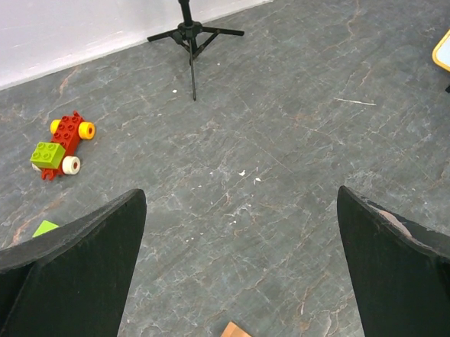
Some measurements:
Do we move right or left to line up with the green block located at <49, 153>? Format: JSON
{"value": "left"}
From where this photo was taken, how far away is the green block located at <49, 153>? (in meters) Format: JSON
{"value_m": 0.461}
